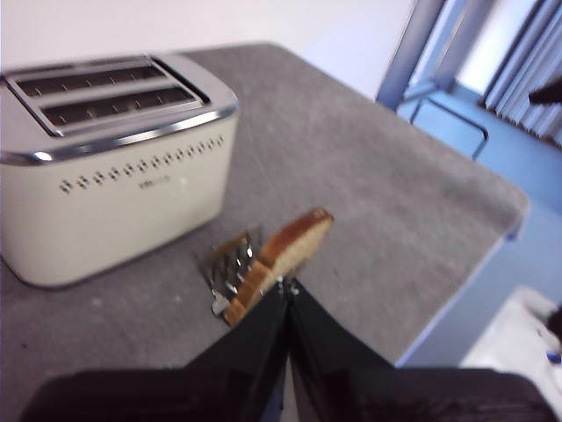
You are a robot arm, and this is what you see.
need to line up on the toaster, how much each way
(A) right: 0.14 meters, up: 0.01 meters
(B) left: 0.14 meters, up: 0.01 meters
(B) left: 0.14 meters, up: 0.01 meters
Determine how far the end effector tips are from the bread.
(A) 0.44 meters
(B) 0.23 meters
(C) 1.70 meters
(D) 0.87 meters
(B) 0.23 meters
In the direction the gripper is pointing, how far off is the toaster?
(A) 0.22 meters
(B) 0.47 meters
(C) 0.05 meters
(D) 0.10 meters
(A) 0.22 meters
